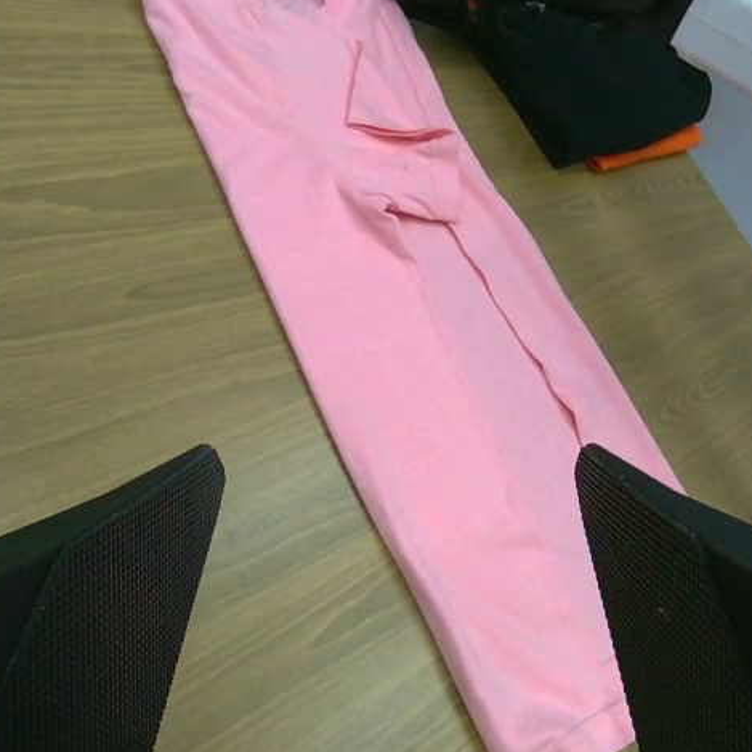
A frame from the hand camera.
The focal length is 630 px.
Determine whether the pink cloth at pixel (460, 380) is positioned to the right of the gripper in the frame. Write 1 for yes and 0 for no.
1
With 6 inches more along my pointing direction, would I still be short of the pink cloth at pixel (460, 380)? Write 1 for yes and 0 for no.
1
